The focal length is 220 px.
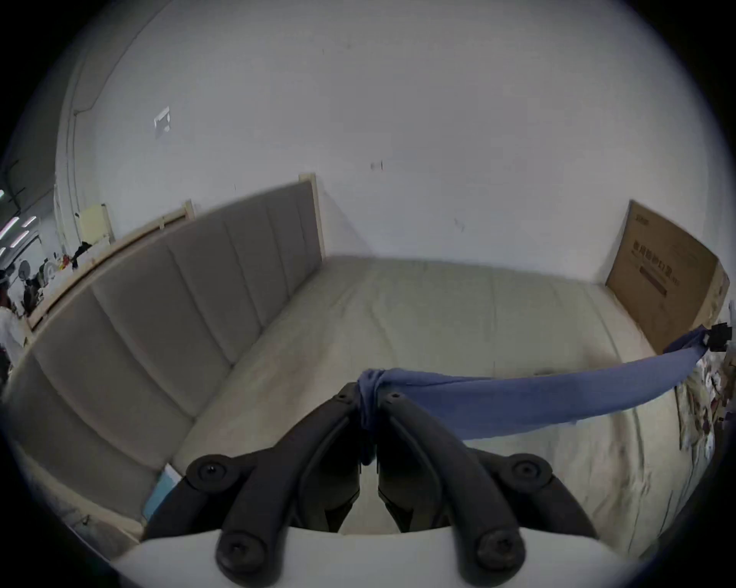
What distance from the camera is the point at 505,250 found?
79.4 cm

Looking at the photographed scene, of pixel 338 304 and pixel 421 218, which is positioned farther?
pixel 421 218

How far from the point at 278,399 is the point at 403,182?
2.642ft

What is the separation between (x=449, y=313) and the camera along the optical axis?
0.594 metres

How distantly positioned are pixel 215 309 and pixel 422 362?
0.479 meters

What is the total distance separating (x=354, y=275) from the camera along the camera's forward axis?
0.805 meters

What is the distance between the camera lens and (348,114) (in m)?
0.635

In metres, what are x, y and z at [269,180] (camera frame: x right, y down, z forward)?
(-0.454, -0.529, 0.847)

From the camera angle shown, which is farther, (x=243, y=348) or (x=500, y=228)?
(x=500, y=228)

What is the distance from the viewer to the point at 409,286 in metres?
0.726

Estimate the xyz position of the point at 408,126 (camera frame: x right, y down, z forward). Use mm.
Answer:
(143, -610, 625)

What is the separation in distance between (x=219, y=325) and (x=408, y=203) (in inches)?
29.81

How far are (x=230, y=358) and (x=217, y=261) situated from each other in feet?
0.782

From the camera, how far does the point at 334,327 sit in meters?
0.569

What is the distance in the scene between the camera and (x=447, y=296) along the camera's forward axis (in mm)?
667

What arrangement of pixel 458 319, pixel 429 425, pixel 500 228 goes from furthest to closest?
pixel 500 228 > pixel 458 319 > pixel 429 425

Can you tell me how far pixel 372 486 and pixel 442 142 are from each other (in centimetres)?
96.4

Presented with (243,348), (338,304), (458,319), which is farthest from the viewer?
(338,304)

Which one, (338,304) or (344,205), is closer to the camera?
(338,304)

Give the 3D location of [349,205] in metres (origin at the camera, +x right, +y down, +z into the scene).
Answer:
(-0.080, -0.372, 0.853)

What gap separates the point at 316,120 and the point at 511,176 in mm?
780

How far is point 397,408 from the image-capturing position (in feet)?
0.269

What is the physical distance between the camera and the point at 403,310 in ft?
2.033
